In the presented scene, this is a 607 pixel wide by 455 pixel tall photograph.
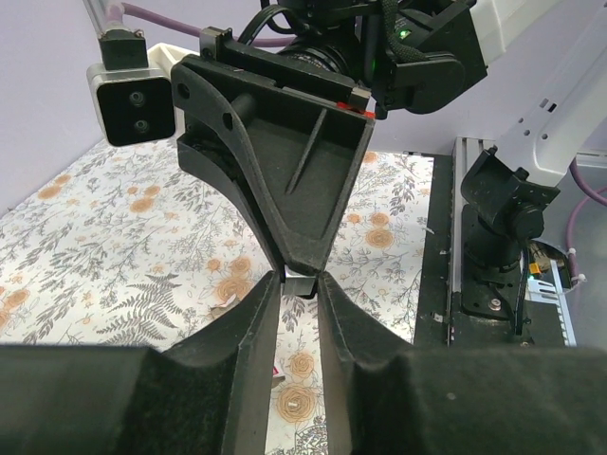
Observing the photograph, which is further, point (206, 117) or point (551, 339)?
point (551, 339)

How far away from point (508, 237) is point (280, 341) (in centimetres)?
29.0

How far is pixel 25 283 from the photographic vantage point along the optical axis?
1.710 ft

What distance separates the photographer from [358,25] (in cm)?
25.0

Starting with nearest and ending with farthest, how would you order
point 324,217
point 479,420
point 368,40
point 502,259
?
point 479,420 → point 324,217 → point 368,40 → point 502,259

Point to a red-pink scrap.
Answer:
(276, 375)

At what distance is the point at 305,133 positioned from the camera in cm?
17.8

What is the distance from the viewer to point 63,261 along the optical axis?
0.548m

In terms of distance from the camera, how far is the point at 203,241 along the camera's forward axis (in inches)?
22.08

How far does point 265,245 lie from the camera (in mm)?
158

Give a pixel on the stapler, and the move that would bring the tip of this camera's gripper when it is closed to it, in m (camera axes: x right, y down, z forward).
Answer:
[300,282], offset (0.002, 0.000, -0.010)

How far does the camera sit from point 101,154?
772 mm

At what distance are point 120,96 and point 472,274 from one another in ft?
1.411

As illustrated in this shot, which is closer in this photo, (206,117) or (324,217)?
(324,217)

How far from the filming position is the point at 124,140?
0.218m

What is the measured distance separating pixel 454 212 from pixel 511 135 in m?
0.195

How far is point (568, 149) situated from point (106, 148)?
819mm

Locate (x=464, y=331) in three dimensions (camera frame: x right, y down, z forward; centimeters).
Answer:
(18.2, 11.3, 42.0)

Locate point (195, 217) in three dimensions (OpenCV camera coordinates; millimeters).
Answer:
(-179, -24, 602)
